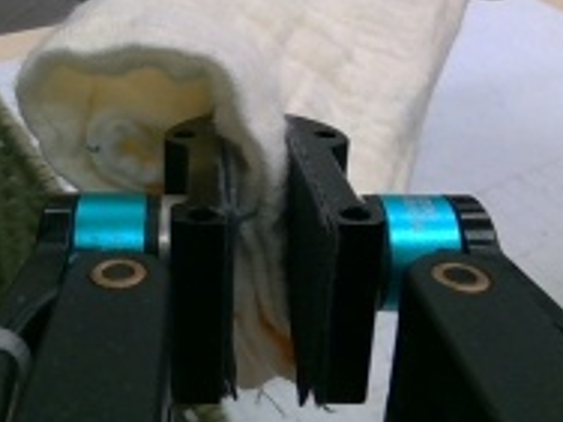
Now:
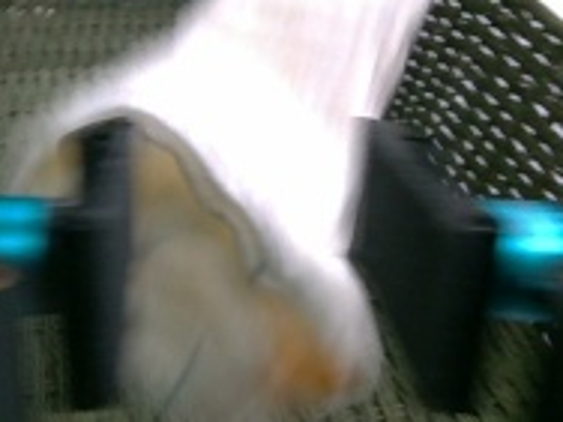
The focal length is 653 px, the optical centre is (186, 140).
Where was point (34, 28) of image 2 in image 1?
out of view
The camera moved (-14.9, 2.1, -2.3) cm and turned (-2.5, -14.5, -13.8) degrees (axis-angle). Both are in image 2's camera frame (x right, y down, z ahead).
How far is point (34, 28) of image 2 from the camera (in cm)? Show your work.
Same point in image 1: out of view, so can't triangulate
Depth ~ 41.7 cm
